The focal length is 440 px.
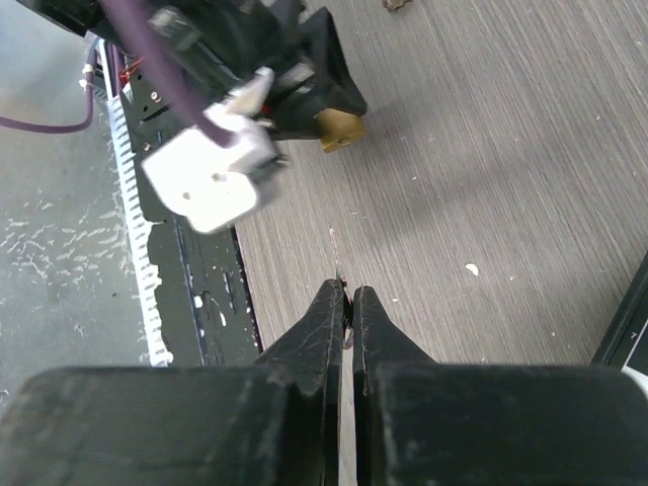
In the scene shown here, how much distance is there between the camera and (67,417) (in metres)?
0.033

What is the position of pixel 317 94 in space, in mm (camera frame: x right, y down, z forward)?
(-3, -81, 241)

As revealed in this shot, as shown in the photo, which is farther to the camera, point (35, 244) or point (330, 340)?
point (35, 244)

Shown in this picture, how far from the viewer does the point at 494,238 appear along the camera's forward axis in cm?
30.2

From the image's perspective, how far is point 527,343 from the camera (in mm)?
284

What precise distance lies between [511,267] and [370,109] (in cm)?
17.1

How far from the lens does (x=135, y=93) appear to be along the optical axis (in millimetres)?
492

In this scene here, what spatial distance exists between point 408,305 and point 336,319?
0.229m

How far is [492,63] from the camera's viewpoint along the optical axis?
12.47 inches

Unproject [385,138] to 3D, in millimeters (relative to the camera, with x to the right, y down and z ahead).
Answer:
(50, -85, 352)

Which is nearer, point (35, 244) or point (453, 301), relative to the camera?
point (453, 301)

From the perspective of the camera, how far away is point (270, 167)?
0.204m

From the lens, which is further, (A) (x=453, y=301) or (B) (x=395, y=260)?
(B) (x=395, y=260)

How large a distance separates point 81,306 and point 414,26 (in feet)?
1.452

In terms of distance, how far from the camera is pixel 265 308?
38.8 centimetres

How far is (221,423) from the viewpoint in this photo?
0.106ft

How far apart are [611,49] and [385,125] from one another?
0.544 ft
